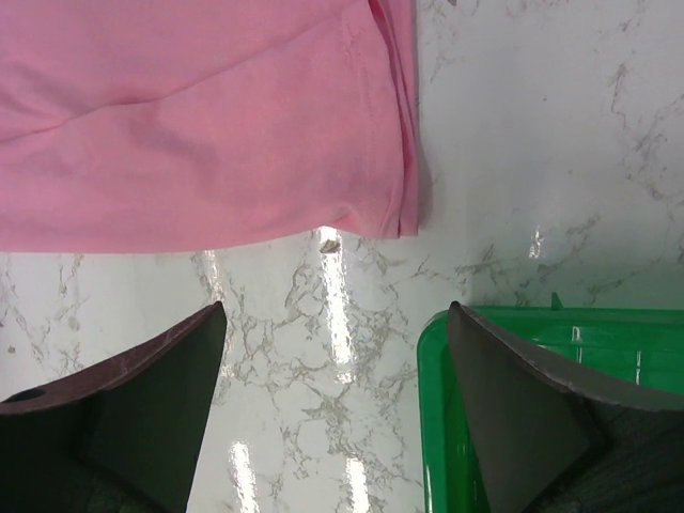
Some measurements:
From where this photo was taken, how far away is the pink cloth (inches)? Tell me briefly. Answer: 11.3 in.
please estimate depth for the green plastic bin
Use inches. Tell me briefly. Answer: Approximately 6.3 in.
